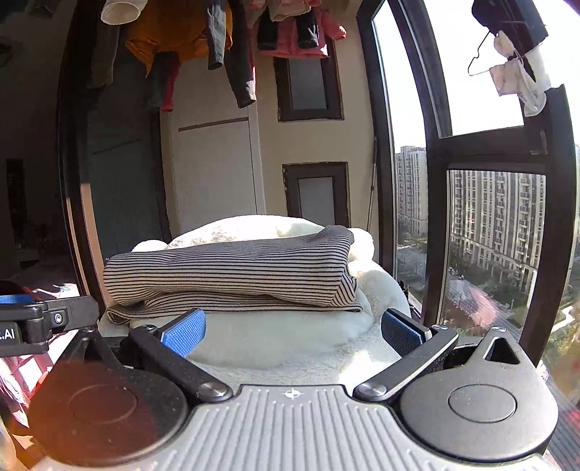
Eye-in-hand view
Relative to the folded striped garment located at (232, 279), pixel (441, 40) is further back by 52.9 cm.
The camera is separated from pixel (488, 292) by 87.9 cm.
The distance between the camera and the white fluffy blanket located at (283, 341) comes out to 24.3 cm.
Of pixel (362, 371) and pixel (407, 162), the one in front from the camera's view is pixel (362, 371).
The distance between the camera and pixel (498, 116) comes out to 58.4 cm.
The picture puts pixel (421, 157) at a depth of 134.3 cm.
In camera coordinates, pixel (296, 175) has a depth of 180.5 cm.
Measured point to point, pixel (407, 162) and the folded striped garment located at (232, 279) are 160.1 cm apart.
